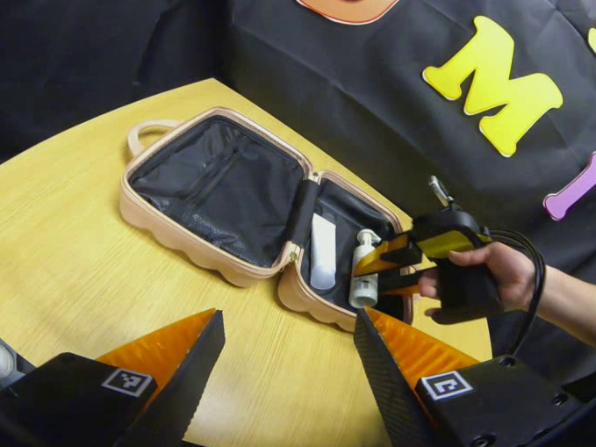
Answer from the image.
What's the distance to the spot at x=336, y=137 from the camera position? Tell me briefly.
Answer: 0.712 meters or so.
Can you tell me which is farther away, the spot at x=137, y=68 or the spot at x=138, y=391? Answer in a sentence.
Answer: The spot at x=137, y=68 sits farther back.
Depth check: which is nearer the camera, the spot at x=431, y=100 or the spot at x=506, y=228? Tell me briefly.
Answer: The spot at x=431, y=100, I think.
In this picture, how far from the camera is the spot at x=434, y=64? Tell me briefly.
Answer: Around 0.508 meters.
Camera distance of the spot at x=276, y=98? Answer in a sentence.
Answer: It's 0.673 meters away.
If I drew a straight line from the spot at x=506, y=228 to the spot at x=138, y=391, how long would it be? Tell me briefly.
Answer: Approximately 1.013 meters.
What is the direct line distance between the spot at x=336, y=137 and the spot at x=431, y=100? Tell me briefly.
Answer: Roughly 0.277 meters in a straight line.
